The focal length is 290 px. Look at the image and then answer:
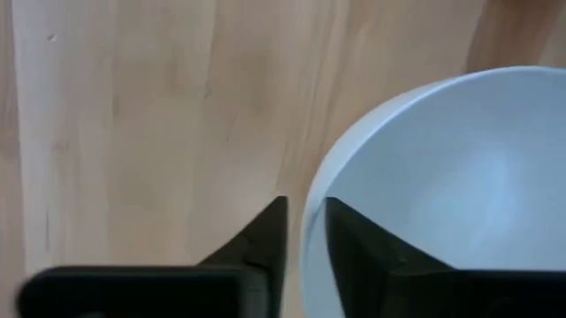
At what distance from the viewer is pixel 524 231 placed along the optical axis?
157 mm

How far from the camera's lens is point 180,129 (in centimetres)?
14.9

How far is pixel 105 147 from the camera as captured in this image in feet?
0.486

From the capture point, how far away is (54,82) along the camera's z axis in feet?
0.449

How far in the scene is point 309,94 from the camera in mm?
151

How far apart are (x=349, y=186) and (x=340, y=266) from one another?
4.9cm

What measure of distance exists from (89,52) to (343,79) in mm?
125

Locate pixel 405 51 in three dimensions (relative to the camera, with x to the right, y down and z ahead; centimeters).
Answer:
(6.4, -5.8, 15.0)

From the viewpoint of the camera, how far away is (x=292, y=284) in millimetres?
185

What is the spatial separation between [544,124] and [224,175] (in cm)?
15.6

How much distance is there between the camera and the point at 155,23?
0.134 metres

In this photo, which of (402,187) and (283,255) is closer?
(283,255)

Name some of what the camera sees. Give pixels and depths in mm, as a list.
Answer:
- smooth pale wooden table [151,124]: 147 mm

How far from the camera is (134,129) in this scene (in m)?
0.147

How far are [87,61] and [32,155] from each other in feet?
0.191

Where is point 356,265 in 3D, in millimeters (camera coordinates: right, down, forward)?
(18, 26, 72)

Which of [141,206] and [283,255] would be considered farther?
[141,206]

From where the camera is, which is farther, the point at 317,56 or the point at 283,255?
the point at 317,56
